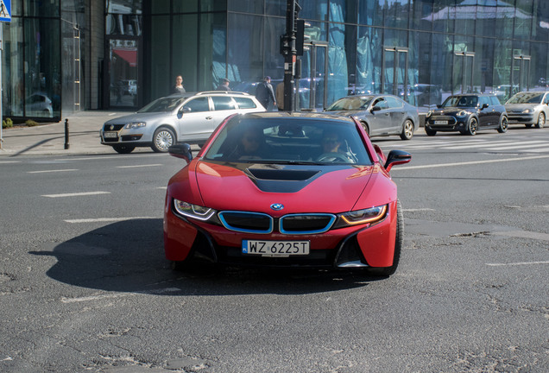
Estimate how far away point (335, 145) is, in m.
6.996
